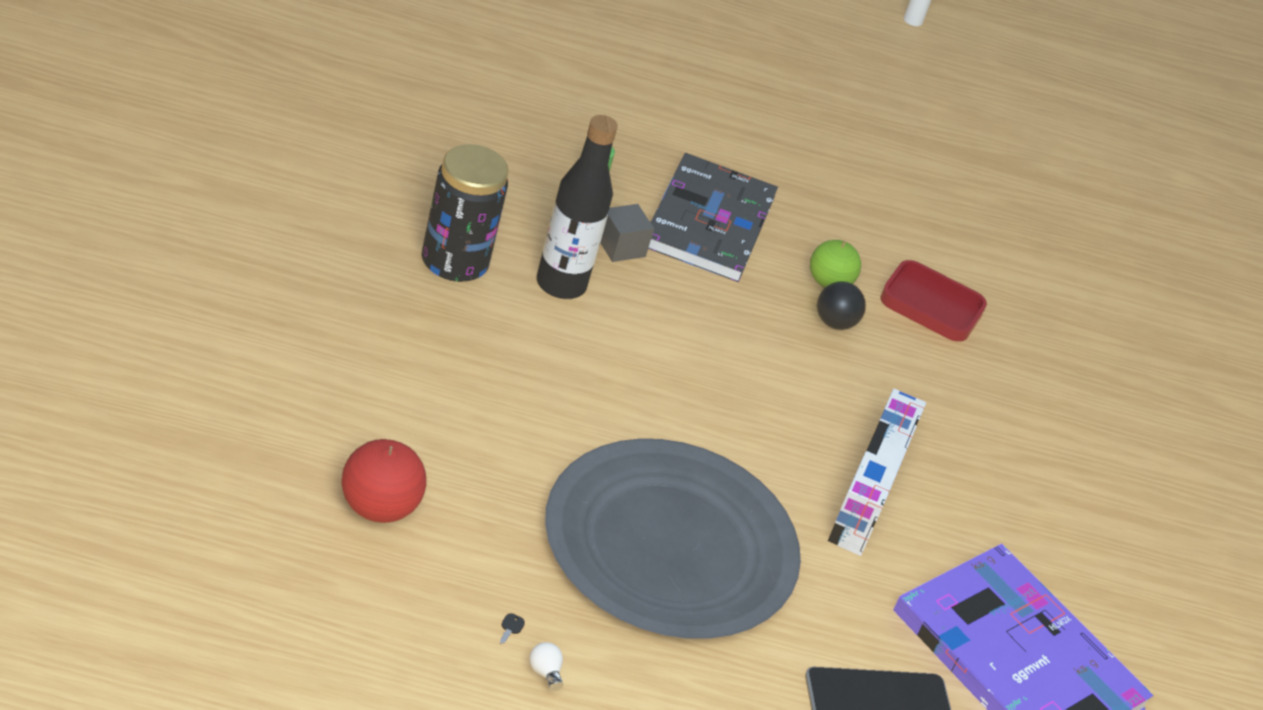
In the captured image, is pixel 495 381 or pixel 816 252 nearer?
pixel 495 381

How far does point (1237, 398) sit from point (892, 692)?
0.708 m

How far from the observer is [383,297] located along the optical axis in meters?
2.412

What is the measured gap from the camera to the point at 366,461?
7.005 feet

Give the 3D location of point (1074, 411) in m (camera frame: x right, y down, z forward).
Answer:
(0.510, 0.065, 2.528)

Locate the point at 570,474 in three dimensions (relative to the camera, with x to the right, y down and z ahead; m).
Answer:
(-0.063, 0.124, 2.260)

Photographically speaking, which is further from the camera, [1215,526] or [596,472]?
[1215,526]

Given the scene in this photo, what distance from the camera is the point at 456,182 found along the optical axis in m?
2.361

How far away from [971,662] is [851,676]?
12.7 centimetres

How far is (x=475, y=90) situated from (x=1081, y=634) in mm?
1013

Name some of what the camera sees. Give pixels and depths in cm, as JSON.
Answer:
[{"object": "book", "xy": [1015, 640], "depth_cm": 222.1}, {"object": "bottle", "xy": [579, 216], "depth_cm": 239.1}]

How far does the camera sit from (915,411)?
2.347 m

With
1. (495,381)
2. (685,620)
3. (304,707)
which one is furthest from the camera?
(495,381)

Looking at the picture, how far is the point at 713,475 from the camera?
2310 millimetres

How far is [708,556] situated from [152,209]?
2.424 ft

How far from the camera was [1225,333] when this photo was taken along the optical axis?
2.695m

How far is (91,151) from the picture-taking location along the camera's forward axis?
8.132 feet

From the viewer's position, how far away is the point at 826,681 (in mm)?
2146
